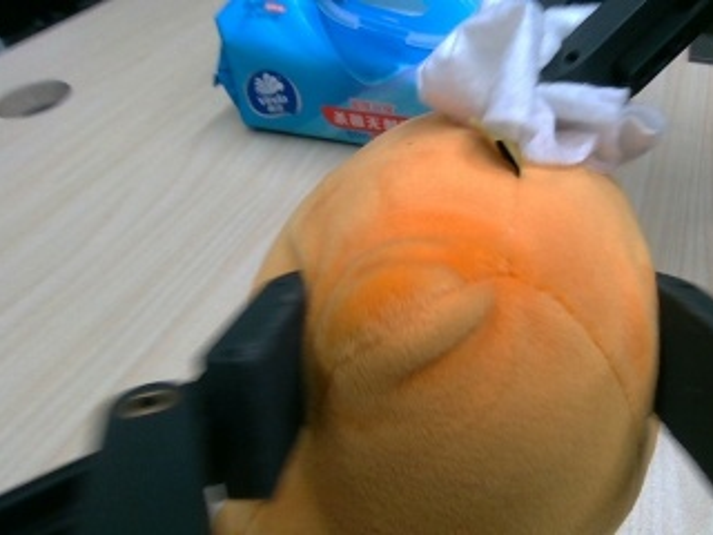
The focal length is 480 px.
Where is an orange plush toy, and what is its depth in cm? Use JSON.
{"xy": [473, 264], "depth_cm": 6.9}
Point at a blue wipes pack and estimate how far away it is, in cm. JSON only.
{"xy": [321, 56], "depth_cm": 24.9}
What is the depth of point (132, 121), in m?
0.315
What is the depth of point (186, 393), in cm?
6.5
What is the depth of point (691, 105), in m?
0.310
